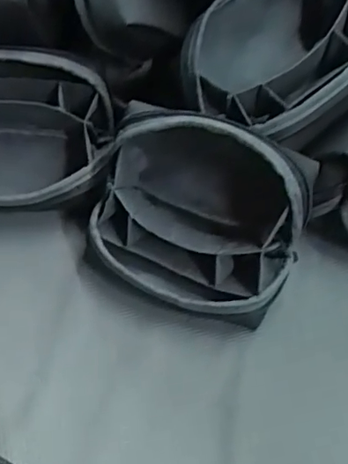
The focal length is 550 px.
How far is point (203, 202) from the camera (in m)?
0.371
